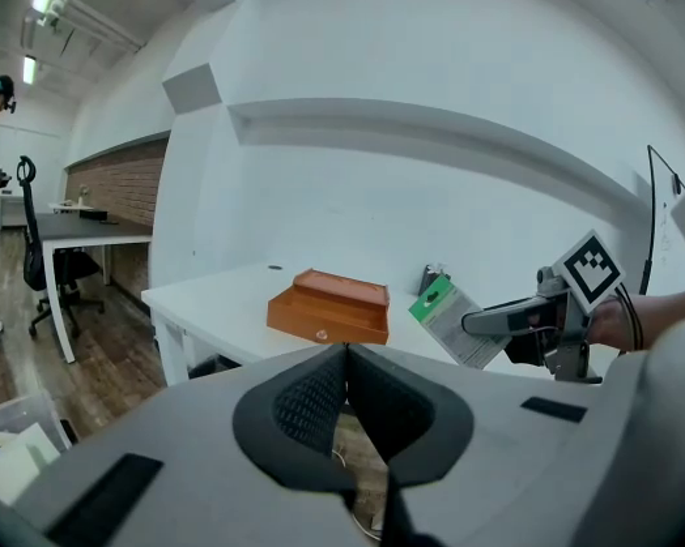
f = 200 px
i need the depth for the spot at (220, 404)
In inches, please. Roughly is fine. 2
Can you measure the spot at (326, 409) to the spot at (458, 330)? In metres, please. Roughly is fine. 0.20
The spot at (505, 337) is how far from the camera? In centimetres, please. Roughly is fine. 19
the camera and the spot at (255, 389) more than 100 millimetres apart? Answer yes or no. No
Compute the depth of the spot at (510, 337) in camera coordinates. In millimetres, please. 191
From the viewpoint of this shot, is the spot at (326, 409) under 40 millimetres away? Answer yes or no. No
